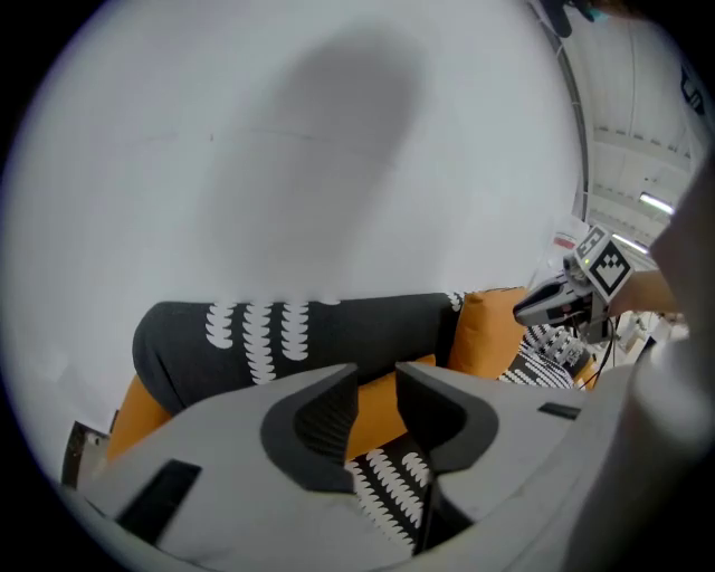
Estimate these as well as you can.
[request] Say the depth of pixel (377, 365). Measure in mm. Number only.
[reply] 372
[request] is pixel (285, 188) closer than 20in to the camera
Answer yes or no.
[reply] yes
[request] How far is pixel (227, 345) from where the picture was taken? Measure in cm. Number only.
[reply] 22.6
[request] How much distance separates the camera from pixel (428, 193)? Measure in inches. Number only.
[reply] 13.5
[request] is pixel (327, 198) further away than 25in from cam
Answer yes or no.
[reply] no
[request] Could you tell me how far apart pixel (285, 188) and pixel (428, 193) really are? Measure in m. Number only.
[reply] 0.295
